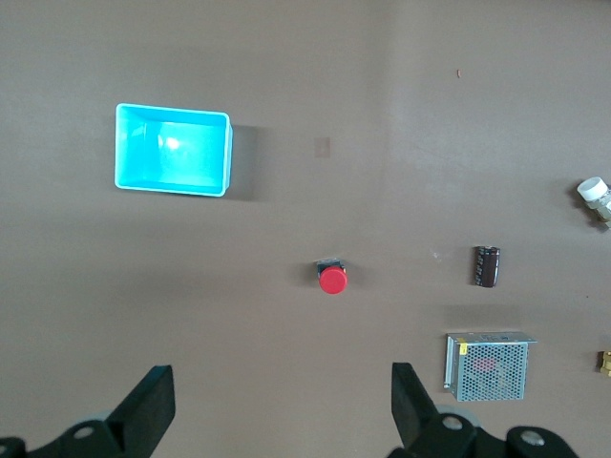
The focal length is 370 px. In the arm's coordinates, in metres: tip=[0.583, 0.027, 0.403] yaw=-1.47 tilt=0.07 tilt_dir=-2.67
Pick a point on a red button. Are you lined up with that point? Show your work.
Red button: at (334, 279)
Where the gripper would land: (295, 232)
Error right in the image ≈ 0.055 m
Error up in the image ≈ -0.055 m
Image right, in the arm's axes = (cos(yaw), sin(yaw)) = (cos(-1.47), sin(-1.47)) = (0.101, -0.995)
Image up, in the arm's axes = (-sin(yaw), cos(yaw)) = (0.995, 0.101)
Move = error right × image right + error up × image up = 0.055 × (0.101, -0.995) + (-0.055) × (0.995, 0.101) = (-0.049, -0.060) m
Goal = tip + move = (0.583, 0.027) + (-0.049, -0.060) = (0.534, -0.033) m
Distance to move = √((-0.049)² + (-0.060)²) = 0.077 m
Lined up (within 0.02 m)? 0.077 ≥ 0.02, so no
